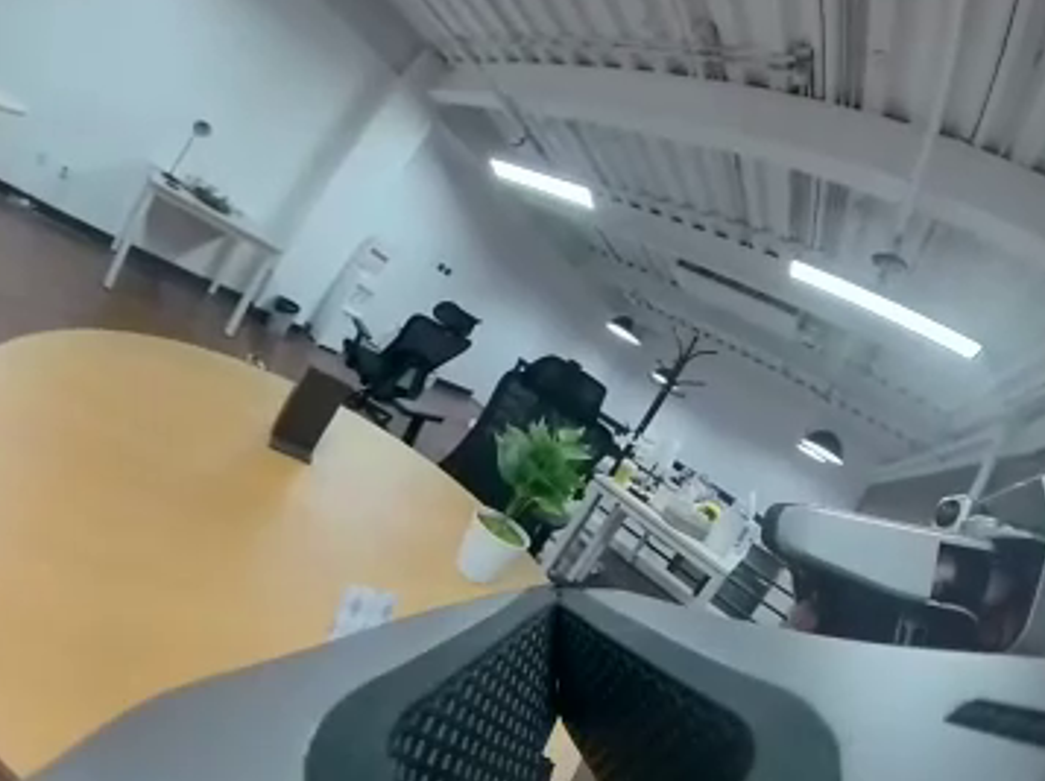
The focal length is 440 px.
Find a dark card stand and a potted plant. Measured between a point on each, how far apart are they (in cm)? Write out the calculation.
Dark card stand: pixel (317, 396), depth ~ 71.2 cm
Potted plant: pixel (545, 463), depth ~ 70.8 cm
Gap across the image ~ 41.1 cm
Depth gap = 71.2 - 70.8 = 0.4 cm
Distance = sqrt(gap across the image**2 + depth gap**2) = sqrt(41.1**2 + 0.4**2) = 41.1 cm
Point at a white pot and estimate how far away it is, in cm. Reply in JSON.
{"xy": [487, 557], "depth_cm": 69.0}
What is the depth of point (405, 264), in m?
4.847
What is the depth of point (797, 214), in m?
3.058
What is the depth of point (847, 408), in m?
4.683
